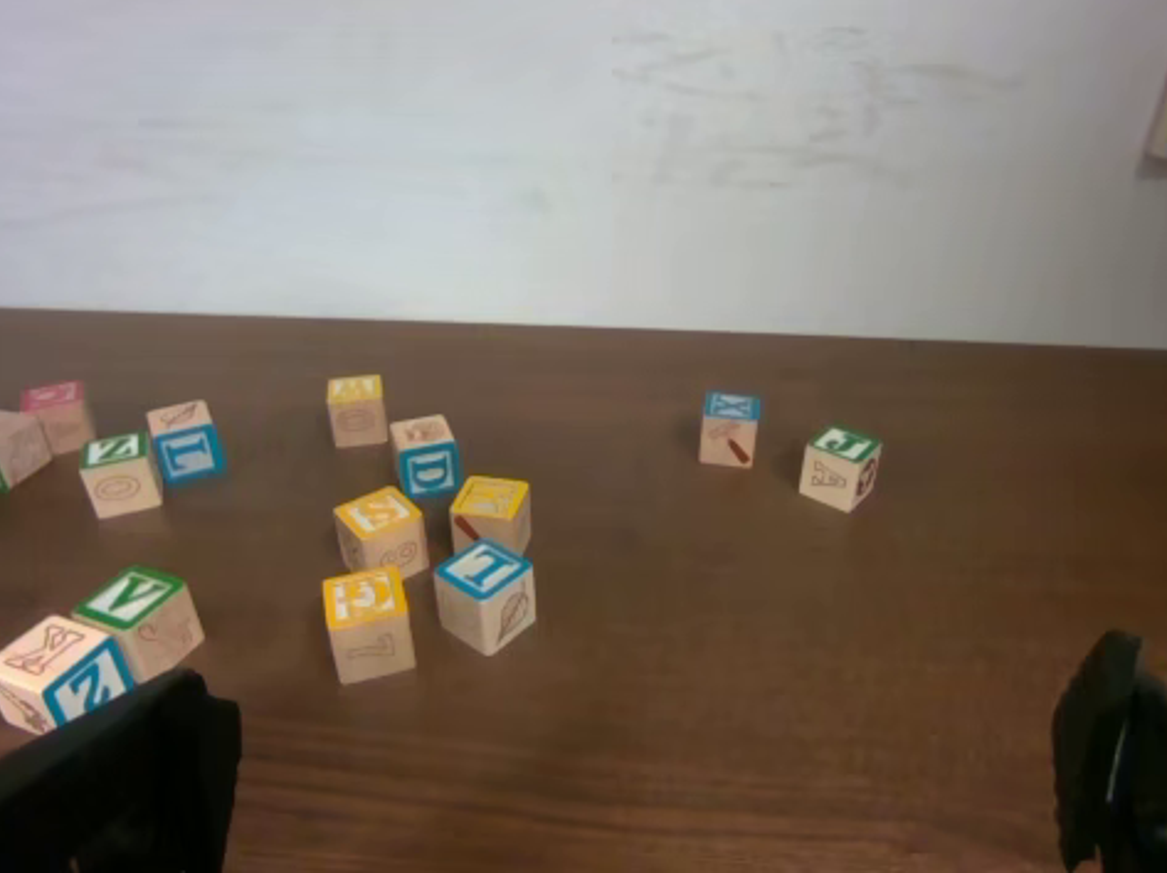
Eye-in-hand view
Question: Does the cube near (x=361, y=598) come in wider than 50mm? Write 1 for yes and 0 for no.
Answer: 0

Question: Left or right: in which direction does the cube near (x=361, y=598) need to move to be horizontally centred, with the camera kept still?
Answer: Right.

